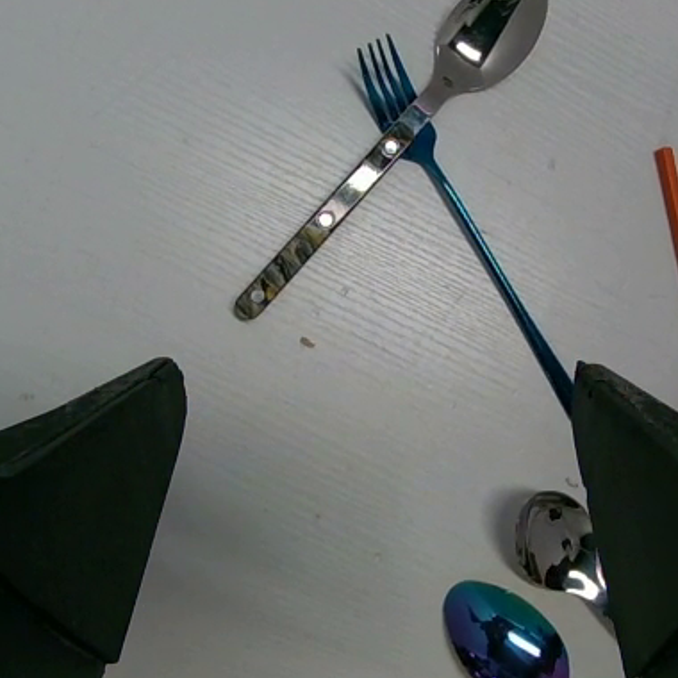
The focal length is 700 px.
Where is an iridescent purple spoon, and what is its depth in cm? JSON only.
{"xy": [507, 646], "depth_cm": 32.5}
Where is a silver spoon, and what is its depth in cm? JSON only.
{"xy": [491, 31], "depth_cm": 33.1}
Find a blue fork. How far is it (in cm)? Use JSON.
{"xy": [391, 93], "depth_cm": 33.6}
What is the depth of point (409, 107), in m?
0.333
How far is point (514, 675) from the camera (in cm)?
32.4
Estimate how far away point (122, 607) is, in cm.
11.8
